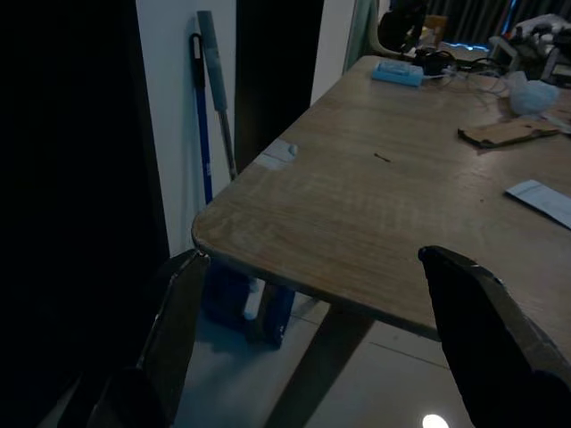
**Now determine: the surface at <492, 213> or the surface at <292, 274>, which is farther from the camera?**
surface at <492, 213>

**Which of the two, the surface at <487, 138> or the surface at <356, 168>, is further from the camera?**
surface at <487, 138>

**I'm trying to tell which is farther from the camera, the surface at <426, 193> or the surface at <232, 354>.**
surface at <232, 354>

